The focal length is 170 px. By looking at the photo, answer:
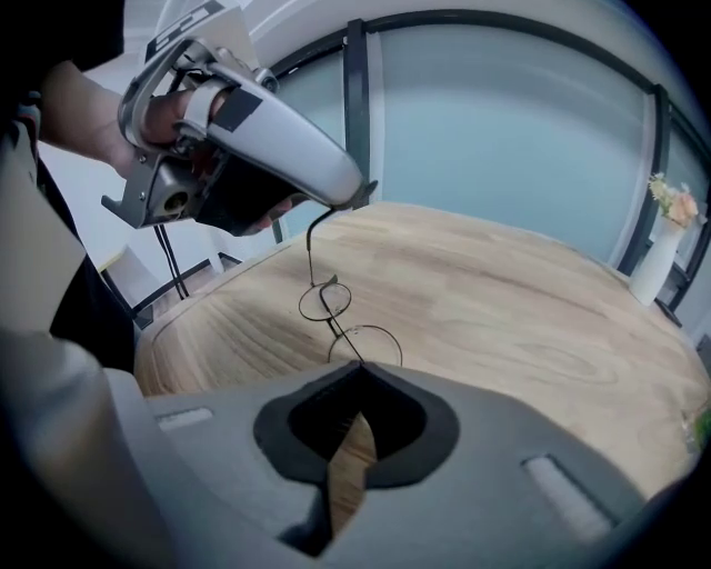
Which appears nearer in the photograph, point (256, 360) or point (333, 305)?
point (256, 360)

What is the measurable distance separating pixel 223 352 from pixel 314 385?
138mm

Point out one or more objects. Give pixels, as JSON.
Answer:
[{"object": "wooden table", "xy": [522, 299]}]

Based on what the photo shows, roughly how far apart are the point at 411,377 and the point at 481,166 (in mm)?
1120

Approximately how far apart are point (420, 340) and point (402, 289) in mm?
78

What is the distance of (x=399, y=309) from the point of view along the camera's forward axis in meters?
0.190

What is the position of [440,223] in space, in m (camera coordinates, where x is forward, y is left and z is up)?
(0.446, -0.242, 0.164)

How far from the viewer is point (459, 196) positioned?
83.8 centimetres

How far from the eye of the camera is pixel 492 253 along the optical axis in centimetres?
30.2

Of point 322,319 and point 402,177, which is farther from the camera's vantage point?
point 402,177

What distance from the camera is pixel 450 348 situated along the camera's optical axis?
14.6cm

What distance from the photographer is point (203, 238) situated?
1.553 m

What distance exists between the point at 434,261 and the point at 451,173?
34.55 inches

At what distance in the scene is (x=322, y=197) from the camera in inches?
3.03

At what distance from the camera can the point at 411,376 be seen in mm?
82

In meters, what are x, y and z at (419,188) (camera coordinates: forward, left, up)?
(0.929, -0.384, 0.568)

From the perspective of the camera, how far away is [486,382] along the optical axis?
113 mm

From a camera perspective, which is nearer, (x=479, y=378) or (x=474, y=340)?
(x=479, y=378)
